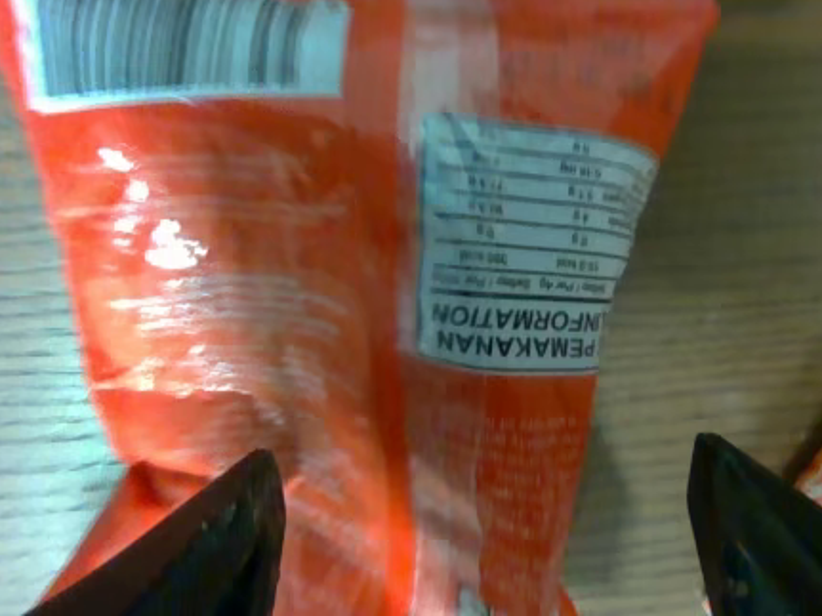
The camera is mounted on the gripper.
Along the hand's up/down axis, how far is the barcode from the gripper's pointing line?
Up: 65 millimeters
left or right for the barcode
Left
